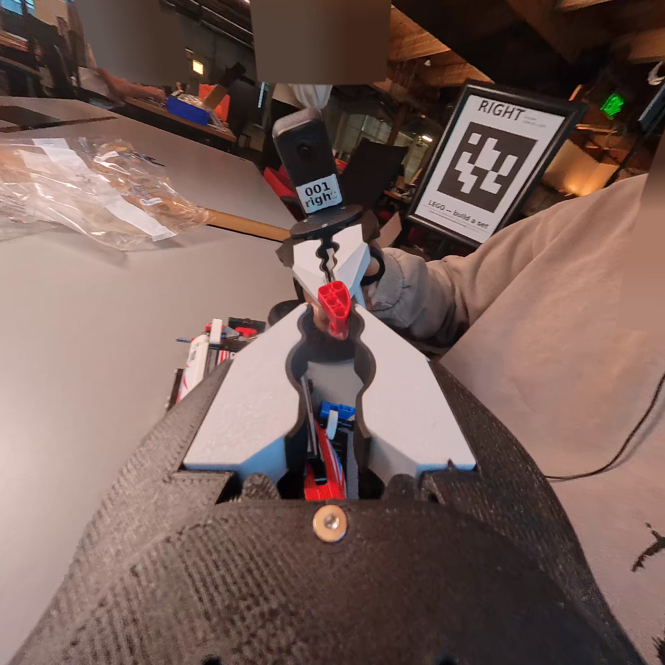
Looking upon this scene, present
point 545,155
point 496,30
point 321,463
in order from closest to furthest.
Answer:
1. point 321,463
2. point 545,155
3. point 496,30

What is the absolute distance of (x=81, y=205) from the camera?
371 mm

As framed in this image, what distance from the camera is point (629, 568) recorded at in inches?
6.51

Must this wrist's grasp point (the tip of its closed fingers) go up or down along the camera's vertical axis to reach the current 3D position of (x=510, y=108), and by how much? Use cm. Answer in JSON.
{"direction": "up", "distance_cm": 46.0}

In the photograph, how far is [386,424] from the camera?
0.240ft

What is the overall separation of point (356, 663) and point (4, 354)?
1.062ft

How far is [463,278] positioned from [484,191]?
0.380 meters

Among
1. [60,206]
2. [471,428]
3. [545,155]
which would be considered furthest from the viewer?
[545,155]

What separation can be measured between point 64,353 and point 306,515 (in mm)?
296

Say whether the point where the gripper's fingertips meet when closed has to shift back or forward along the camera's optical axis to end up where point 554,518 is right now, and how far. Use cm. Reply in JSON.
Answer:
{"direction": "back", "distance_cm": 9.8}

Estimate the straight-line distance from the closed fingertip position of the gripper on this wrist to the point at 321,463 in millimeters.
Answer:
101

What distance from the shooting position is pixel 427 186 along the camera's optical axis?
720 millimetres

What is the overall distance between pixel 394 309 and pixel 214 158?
1205 mm

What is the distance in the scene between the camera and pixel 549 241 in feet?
1.033

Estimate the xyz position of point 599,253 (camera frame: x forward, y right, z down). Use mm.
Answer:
(264, 252, -74)

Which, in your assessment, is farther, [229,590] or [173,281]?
[173,281]

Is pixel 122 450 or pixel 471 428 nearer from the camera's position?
pixel 471 428

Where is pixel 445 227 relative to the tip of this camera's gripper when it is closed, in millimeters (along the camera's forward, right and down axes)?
(570, 292, -258)

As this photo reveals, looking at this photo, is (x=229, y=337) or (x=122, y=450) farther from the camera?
(x=229, y=337)

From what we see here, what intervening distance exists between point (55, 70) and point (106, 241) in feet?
9.279

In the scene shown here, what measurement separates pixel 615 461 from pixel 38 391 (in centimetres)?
40.8

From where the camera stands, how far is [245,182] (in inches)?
38.57

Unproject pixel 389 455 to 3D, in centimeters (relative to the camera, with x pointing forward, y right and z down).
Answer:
(6.7, 1.4, 2.9)

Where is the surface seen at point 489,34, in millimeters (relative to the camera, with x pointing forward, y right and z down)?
(3433, 1937, -3663)

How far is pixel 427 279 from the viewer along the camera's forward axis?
1.287ft

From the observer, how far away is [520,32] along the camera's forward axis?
3.450 m

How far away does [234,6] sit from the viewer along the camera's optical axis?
484.7cm
